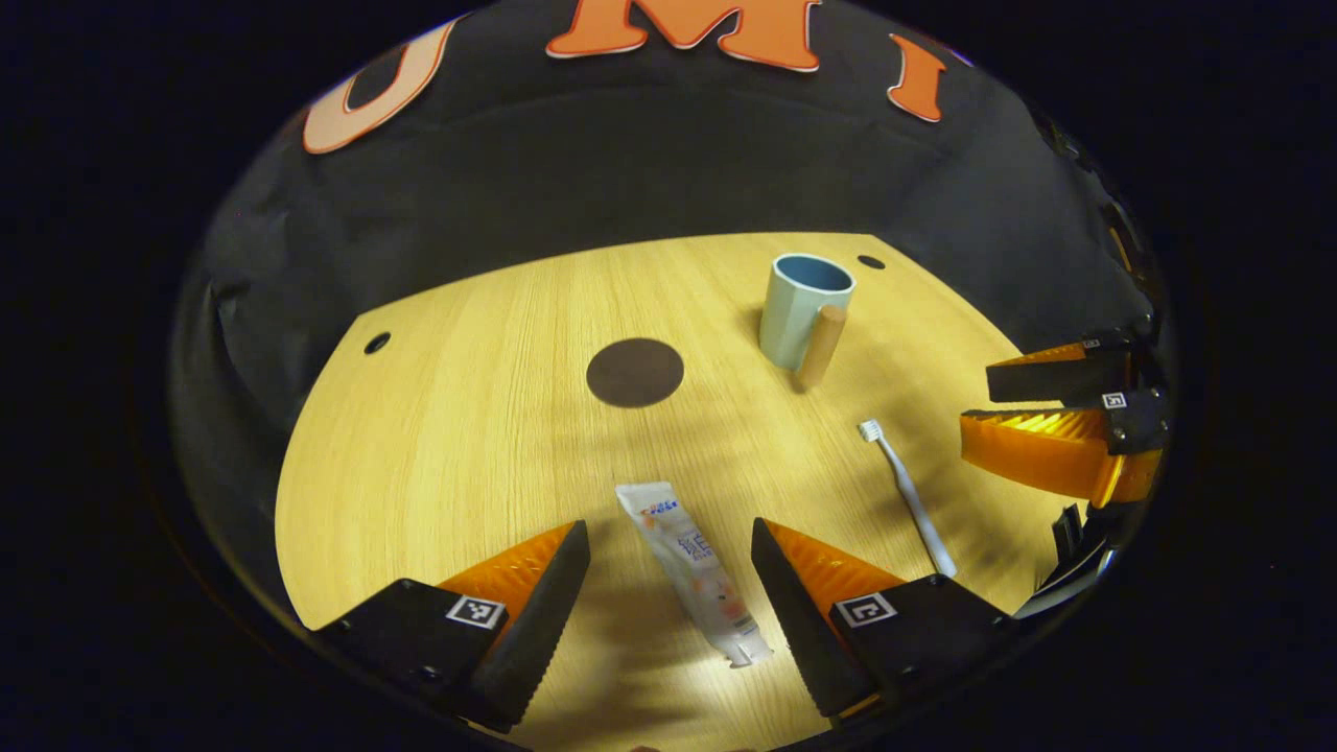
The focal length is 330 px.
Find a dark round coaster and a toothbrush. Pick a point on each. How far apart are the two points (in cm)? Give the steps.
Dark round coaster: pixel (633, 374), depth: about 29.2 cm
Toothbrush: pixel (870, 429), depth: about 23.9 cm
Gap across the image: about 20.5 cm
Depth gap = 29.2 - 23.9 = 5.3 cm
Straight-line distance = sqrt(gap across the image^2 + depth gap^2) = sqrt(20.5^2 + 5.3^2) = 21.2 cm
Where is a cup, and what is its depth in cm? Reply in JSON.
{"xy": [810, 273], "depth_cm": 27.1}
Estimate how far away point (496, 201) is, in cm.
34.2
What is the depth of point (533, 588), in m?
0.085
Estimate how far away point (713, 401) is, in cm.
27.0
